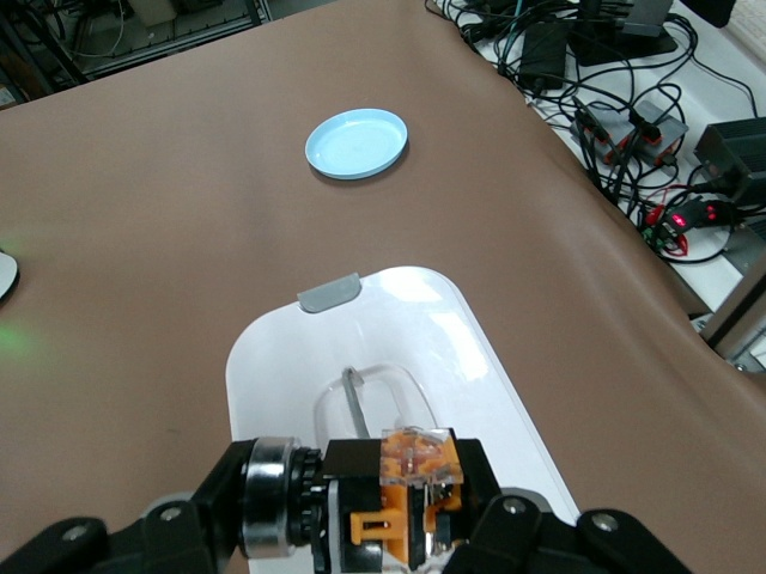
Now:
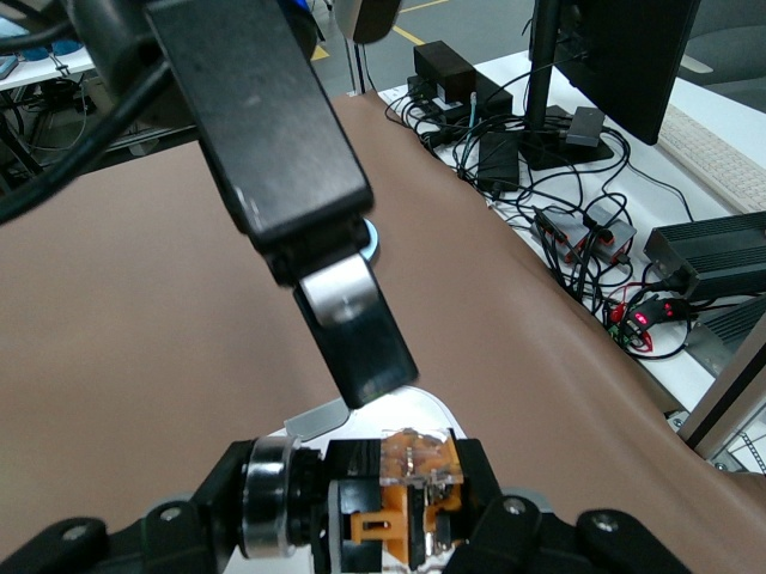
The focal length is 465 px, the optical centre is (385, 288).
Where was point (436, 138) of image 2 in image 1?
[477, 30]
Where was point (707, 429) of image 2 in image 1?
[729, 328]
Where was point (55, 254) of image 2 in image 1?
[94, 149]
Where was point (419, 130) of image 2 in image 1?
[460, 23]
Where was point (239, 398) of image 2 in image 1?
[264, 285]
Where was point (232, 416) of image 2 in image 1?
[257, 301]
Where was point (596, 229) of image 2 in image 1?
[642, 125]
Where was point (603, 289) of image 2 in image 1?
[642, 192]
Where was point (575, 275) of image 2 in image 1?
[612, 176]
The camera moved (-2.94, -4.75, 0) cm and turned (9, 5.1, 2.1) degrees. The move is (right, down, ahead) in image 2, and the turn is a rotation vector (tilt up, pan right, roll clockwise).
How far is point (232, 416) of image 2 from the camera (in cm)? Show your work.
In image 1: (257, 301)
Lens distortion: small
Corrected for the turn = (257, 301) rotated by (-9, -5.1, -2.1) degrees = (210, 382)
Parallax in y = 382 − 416 = -34 px
Pixels from centre = 382 − 288 = 94 px
Depth = (focal length × move down − pixels from centre × move ahead) / parallax = (465 × (-4.75) − 94 × 0) / (-34) = (-2208.75 − 0) / (-34) = -2208.75 / (-34) = 65.0 cm
